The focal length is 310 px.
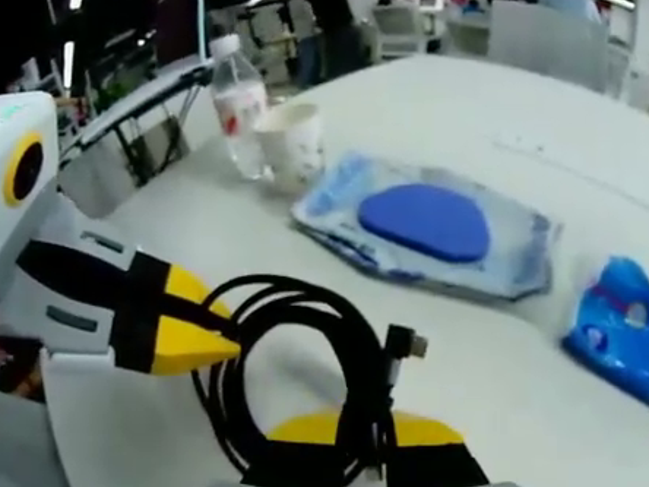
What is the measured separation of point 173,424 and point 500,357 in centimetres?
21.5

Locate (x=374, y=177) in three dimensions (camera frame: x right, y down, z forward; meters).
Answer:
(0.047, -0.064, 0.291)

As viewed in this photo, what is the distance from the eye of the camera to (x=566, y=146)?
1.028ft

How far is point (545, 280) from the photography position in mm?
152

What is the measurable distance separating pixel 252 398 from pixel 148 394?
0.09 m

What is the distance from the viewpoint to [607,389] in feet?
0.37

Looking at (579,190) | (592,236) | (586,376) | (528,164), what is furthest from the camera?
(528,164)

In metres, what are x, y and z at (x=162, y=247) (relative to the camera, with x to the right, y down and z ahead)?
(-0.181, 0.001, 0.313)

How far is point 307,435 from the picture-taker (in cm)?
8.0

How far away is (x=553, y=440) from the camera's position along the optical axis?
0.11 metres

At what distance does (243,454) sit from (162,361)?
0.236ft

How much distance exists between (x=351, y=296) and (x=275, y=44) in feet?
16.50

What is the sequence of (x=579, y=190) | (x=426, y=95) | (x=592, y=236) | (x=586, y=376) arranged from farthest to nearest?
(x=426, y=95) → (x=579, y=190) → (x=592, y=236) → (x=586, y=376)

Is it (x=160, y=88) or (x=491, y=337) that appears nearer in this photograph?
(x=491, y=337)

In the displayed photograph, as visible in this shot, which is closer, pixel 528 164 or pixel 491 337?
pixel 491 337

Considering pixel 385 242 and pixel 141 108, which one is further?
pixel 141 108

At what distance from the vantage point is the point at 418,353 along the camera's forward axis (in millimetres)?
117

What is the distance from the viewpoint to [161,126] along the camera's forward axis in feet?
4.97

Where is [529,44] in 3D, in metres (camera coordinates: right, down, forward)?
(0.686, -0.740, 0.749)

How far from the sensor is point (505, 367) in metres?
0.15

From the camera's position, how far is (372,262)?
0.721 ft

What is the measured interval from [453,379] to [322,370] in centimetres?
7.8

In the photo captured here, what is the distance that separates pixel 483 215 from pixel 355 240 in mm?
105
